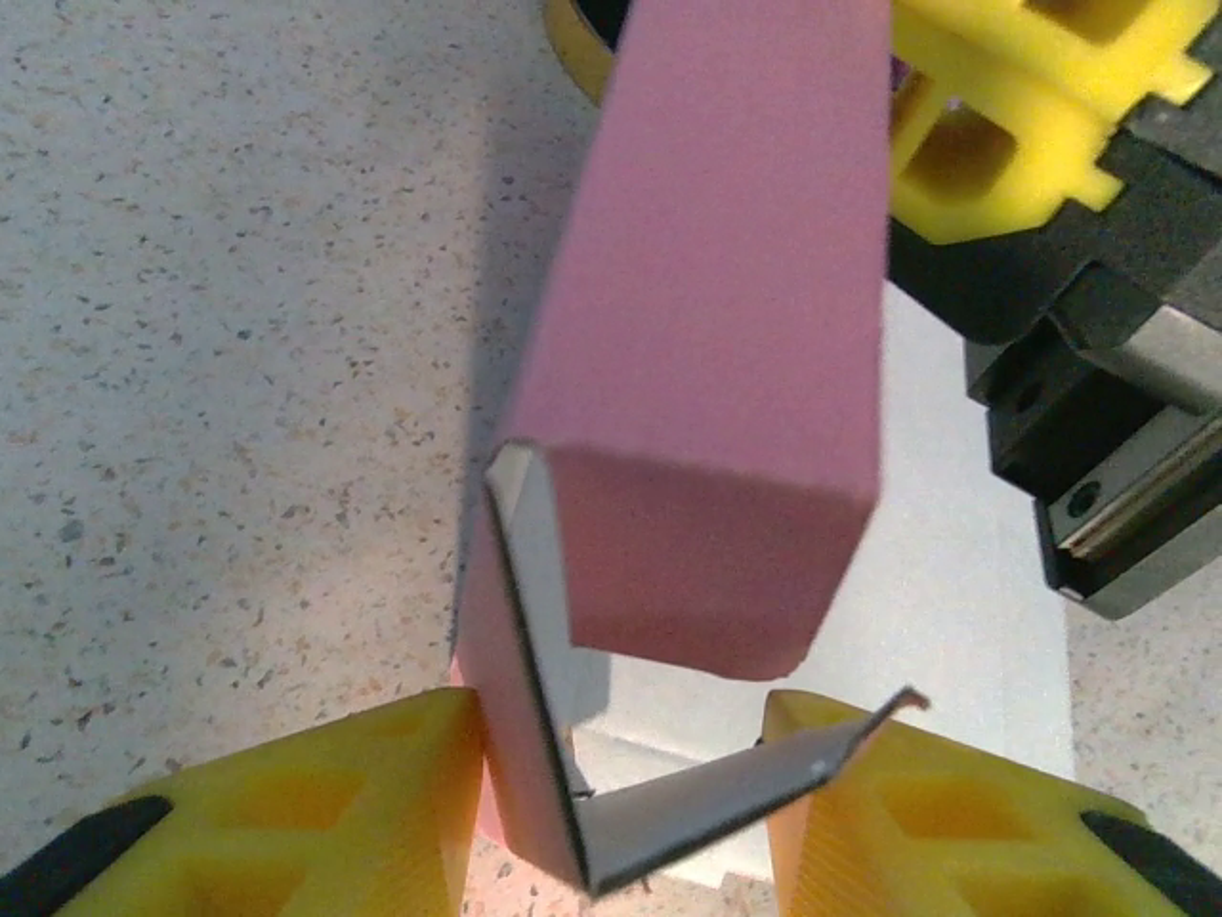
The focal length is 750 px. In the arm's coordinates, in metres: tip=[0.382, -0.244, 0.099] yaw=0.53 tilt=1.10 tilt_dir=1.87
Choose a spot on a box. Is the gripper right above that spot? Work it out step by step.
Box: pixel (709, 381)
Where the gripper would land: (620, 730)
Offset right in the image ≈ -0.014 m (measured parallel to the ground, though from here the point appears right of the landing spot)
Offset up in the image ≈ 0.016 m
Image right, in the arm's axes = (cos(yaw), sin(yaw)) = (cos(0.53), sin(0.53)) = (0.863, 0.506)
Image up, in the arm's axes = (-sin(yaw), cos(yaw)) = (-0.506, 0.863)
Move = offset right × image right + offset up × image up = -0.014 × (0.863, 0.506) + 0.016 × (-0.506, 0.863) = (-0.020, 0.007) m
Target = tip + move = (0.382, -0.244) + (-0.020, 0.007) = (0.362, -0.237) m
Distance to move = √((-0.020)² + 0.007²) = 0.021 m
Lined up (within 0.02 m)? 0.021 ≥ 0.02, so no
